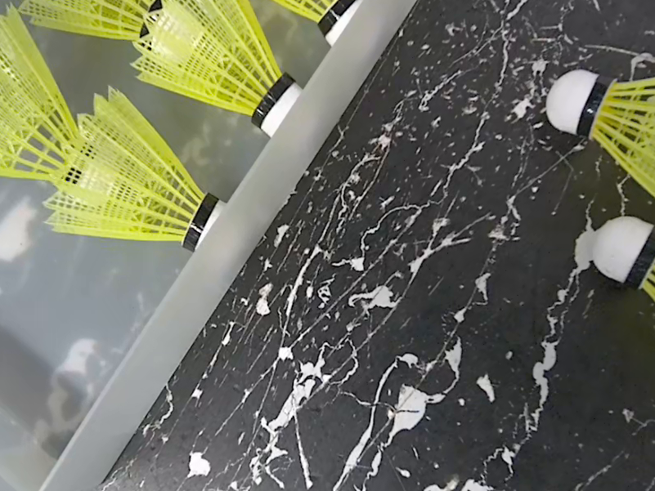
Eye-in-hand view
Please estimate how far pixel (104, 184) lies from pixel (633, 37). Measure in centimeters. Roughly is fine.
26 centimetres
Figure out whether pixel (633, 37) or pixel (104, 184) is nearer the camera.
pixel (104, 184)
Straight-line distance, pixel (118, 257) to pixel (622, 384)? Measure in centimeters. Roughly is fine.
24 centimetres
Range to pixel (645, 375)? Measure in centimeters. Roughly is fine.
24 centimetres
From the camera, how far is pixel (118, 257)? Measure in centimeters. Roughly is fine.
27 centimetres
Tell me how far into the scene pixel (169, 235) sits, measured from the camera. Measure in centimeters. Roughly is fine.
24 centimetres
